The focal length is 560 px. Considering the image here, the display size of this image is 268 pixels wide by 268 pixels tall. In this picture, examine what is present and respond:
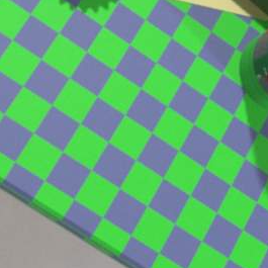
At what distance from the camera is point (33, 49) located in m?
0.272

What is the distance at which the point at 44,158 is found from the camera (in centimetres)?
26.4

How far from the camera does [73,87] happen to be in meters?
0.274

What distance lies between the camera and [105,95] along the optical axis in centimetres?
27.8

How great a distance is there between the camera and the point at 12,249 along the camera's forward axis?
873mm
